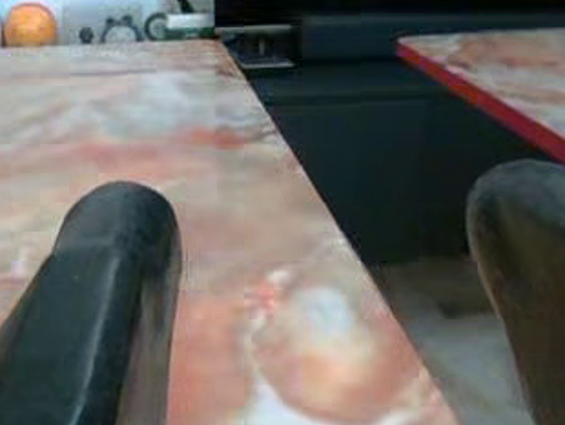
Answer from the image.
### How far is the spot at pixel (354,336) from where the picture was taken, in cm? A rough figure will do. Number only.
33

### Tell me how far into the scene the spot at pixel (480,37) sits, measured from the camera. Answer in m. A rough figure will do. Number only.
0.93

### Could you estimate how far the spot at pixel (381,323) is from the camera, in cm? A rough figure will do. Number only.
34

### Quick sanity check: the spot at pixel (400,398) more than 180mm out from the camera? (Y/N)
Y

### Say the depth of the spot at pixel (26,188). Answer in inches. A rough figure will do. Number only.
19

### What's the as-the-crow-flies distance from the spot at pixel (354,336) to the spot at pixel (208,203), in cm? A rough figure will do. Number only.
16

